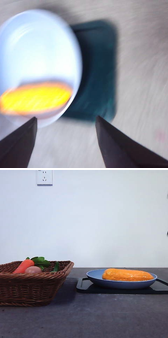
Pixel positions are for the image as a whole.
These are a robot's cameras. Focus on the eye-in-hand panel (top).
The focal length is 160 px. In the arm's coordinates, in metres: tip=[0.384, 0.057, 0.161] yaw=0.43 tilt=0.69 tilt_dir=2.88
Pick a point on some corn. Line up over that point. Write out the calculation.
Corn: pixel (35, 98)
Going straight down, the gripper lands at: (112, 107)
Offset right in the image ~ -0.109 m
Offset up in the image ~ 0.012 m
Image right, in the arm's axes = (cos(yaw), sin(yaw)) = (cos(0.43), sin(0.43)) = (0.909, 0.417)
Image up, in the arm's axes = (-sin(yaw), cos(yaw)) = (-0.417, 0.909)
Move = offset right * image right + offset up * image up = -0.109 * (0.909, 0.417) + 0.012 * (-0.417, 0.909) = (-0.104, -0.035) m
New position = tip + move = (0.384, 0.057) + (-0.104, -0.035) = (0.280, 0.022) m
Length of the move = sqrt((-0.104)**2 + (-0.035)**2) = 0.110 m
Lined up before moving (within 0.02 m)? 0.110 >= 0.02, so no
